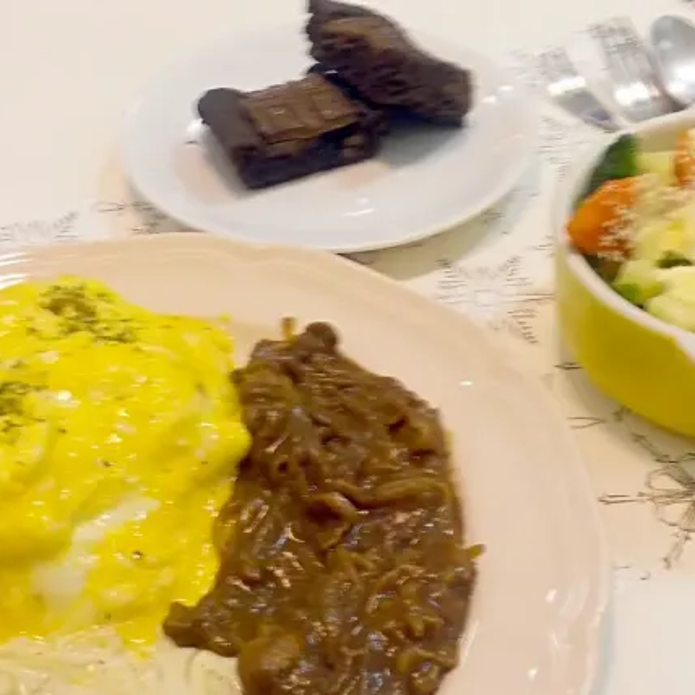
**Quick check: width of the silver fork at (630, 70)? (in cm) Tell me briefly.**
Just about 1.9cm.

**Depth reading at the silver fork at (630, 70)? (in cm) Tell me briefly.**
Maybe 67.3cm.

**What distance is the dark brown chocolate chunk at (291, 129) from the camera at? (in cm) Tell me briefly.**
Around 61.5cm.

**Find the distance between the silver fork at (630, 70) and the white oval plate at (340, 195). (in cm) Tell me briefly.**
It comes to 13.9cm.

**How long is the white oval plate at (340, 195) physically? (in cm) Tell me briefly.**
I'd say 14.9cm.

